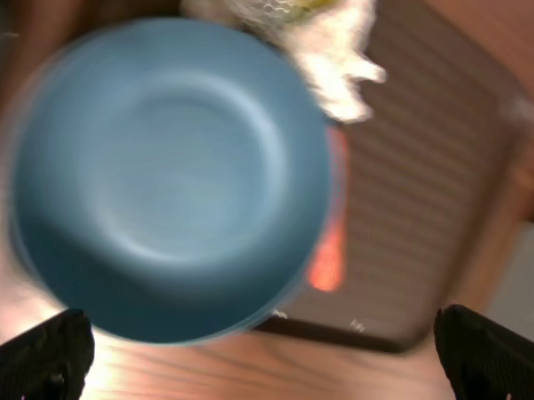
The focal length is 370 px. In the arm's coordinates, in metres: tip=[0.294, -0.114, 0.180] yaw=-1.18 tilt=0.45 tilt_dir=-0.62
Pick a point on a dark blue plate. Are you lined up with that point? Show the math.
Dark blue plate: at (170, 204)
Going straight down, the gripper lands at: (161, 187)
Gap right in the image ≈ 0.006 m
Gap up in the image ≈ -0.012 m
Image right, in the arm's axes = (cos(yaw), sin(yaw)) = (cos(-1.18), sin(-1.18)) = (0.381, -0.925)
Image up, in the arm's axes = (-sin(yaw), cos(yaw)) = (0.925, 0.381)
Move = gap right × image right + gap up × image up = 0.006 × (0.381, -0.925) + (-0.012) × (0.925, 0.381) = (-0.009, -0.010) m
New position = tip + move = (0.294, -0.114) + (-0.009, -0.010) = (0.285, -0.124) m
Distance to move = √((-0.009)² + (-0.010)²) = 0.013 m
Lined up (within 0.02 m)? 0.013 < 0.02, so yes
